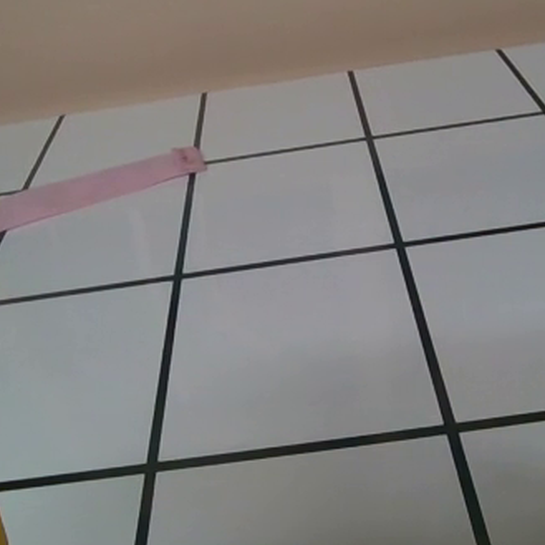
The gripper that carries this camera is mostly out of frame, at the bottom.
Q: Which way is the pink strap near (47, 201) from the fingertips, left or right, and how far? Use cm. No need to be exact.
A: left: 15
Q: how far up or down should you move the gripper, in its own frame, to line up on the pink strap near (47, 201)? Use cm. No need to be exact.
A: down: 5
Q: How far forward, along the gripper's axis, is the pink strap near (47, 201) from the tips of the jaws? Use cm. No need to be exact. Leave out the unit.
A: 27
